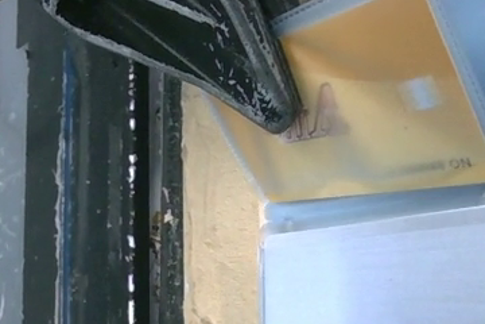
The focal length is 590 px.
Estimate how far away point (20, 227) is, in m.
0.37
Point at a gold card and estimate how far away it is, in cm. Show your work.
Location: (372, 95)
Endpoints: (311, 24), (378, 192)
Size in pixels = √((378 - 311)² + (192 - 24)²) = 181 px
Actual size ≈ 5.2 cm
Depth = focal length · actual size / size in pixels = 590 · 5.2 / 181 = 17.0 cm
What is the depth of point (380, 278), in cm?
17.4
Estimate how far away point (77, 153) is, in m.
0.32
